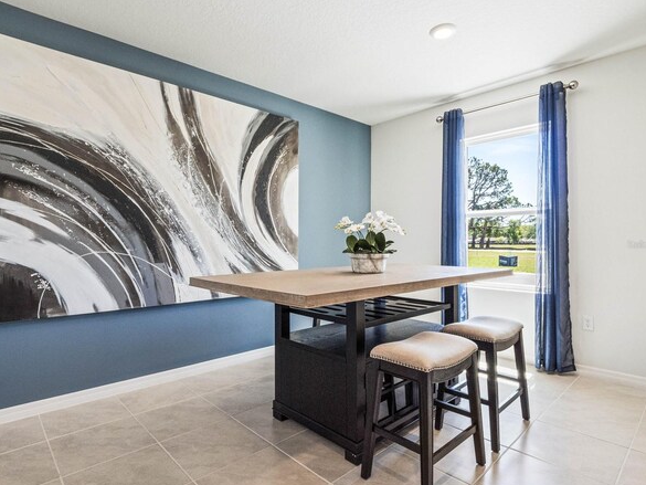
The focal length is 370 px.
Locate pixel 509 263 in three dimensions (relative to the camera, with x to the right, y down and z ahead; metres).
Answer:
(1.80, 0.20, 3.57)

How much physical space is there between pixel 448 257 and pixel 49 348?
133 inches

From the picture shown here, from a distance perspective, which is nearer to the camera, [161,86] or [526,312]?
[161,86]

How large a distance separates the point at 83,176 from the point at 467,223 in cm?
344

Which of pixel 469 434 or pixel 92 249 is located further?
pixel 92 249

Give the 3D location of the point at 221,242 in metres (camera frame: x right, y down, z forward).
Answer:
(-0.87, 0.00, 3.11)

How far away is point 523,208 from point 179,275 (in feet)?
10.2

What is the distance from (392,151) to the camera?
4452 millimetres

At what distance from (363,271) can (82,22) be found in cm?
245

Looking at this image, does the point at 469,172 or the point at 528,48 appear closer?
the point at 528,48

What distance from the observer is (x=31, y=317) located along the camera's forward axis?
2.19 m

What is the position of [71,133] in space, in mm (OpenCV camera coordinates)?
(-1628, -707, 2342)

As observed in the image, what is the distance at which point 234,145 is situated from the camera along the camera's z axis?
321cm

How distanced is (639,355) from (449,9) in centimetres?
282

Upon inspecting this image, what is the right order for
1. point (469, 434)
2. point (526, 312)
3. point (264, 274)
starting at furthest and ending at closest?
point (526, 312), point (264, 274), point (469, 434)

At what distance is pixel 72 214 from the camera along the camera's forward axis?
2346 millimetres

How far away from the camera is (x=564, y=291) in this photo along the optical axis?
3.01m

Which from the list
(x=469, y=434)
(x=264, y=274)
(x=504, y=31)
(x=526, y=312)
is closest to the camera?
(x=469, y=434)

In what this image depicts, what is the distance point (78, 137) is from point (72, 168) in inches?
8.3

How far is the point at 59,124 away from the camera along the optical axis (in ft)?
7.54

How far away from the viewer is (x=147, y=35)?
256cm

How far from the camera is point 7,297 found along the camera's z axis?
2.12 meters

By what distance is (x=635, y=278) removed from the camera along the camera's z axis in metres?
2.80
